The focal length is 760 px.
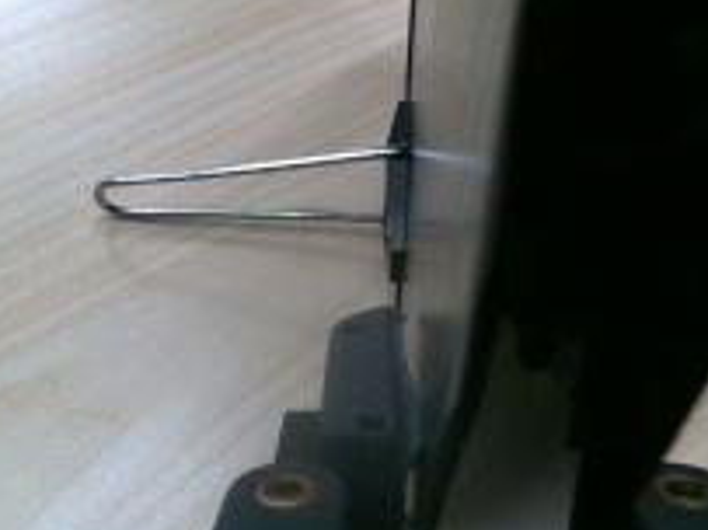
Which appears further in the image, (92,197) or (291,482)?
(92,197)

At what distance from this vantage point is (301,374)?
0.567ft

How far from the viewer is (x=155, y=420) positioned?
0.526 feet

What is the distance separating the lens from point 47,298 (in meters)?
0.17

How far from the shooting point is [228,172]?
0.654 feet

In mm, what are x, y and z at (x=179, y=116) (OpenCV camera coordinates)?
(-47, -39, 208)

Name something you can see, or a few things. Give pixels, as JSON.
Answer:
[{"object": "thin wire stand", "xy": [238, 193]}]

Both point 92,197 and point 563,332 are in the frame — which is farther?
point 92,197

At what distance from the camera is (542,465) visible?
0.06m

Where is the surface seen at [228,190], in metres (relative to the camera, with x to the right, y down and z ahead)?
(-0.032, -0.019, 0.197)

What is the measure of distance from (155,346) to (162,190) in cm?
4.4

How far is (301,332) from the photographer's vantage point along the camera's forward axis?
178 millimetres

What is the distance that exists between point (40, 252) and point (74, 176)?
0.078 feet

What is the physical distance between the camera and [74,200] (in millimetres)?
187

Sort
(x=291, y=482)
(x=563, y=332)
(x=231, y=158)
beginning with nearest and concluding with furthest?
(x=563, y=332), (x=291, y=482), (x=231, y=158)

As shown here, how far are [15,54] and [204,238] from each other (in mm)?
76

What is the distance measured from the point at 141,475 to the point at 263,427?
0.03m

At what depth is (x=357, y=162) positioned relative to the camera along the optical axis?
21.1 cm
